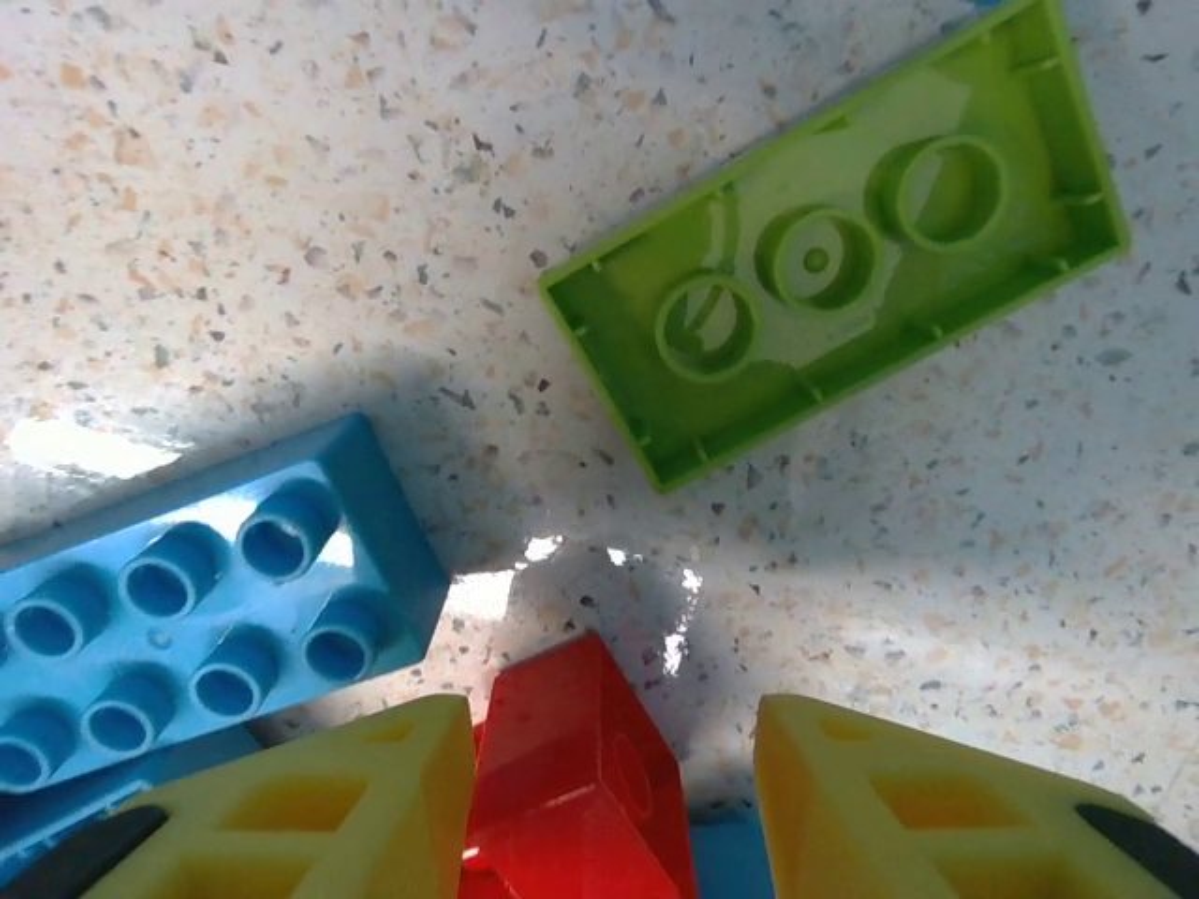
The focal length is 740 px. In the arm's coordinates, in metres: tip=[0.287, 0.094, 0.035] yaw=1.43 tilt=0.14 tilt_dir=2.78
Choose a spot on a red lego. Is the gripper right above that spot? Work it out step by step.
Red lego: at (572, 796)
Spot straight below the gripper: (610, 682)
Error right in the image ≈ -0.005 m
Error up in the image ≈ -0.006 m
Image right, in the arm's axes = (cos(yaw), sin(yaw)) = (cos(1.43), sin(1.43)) = (0.140, 0.990)
Image up, in the arm's axes = (-sin(yaw), cos(yaw)) = (-0.990, 0.140)
Move = error right × image right + error up × image up = -0.005 × (0.140, 0.990) + (-0.006) × (-0.990, 0.140) = (0.005, -0.006) m
New position = tip + move = (0.287, 0.094) + (0.005, -0.006) = (0.292, 0.088) m
Length of the move = √(0.005² + (-0.006)²) = 0.008 m
Lined up (within 0.02 m)? 0.008 < 0.02, so yes
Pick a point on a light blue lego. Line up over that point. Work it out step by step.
Light blue lego: at (188, 618)
Spot straight below the gripper: (610, 682)
Error right in the image ≈ -0.055 m
Error up in the image ≈ 0.013 m
Image right, in the arm's axes = (cos(yaw), sin(yaw)) = (cos(1.43), sin(1.43)) = (0.140, 0.990)
Image up, in the arm's axes = (-sin(yaw), cos(yaw)) = (-0.990, 0.140)
Move = error right × image right + error up × image up = -0.055 × (0.140, 0.990) + 0.013 × (-0.990, 0.140) = (-0.021, -0.053) m
New position = tip + move = (0.287, 0.094) + (-0.021, -0.053) = (0.266, 0.041) m
Length of the move = √((-0.021)² + (-0.053)²) = 0.057 m
Lined up before the move (within 0.02 m)? 0.057 ≥ 0.02, so no
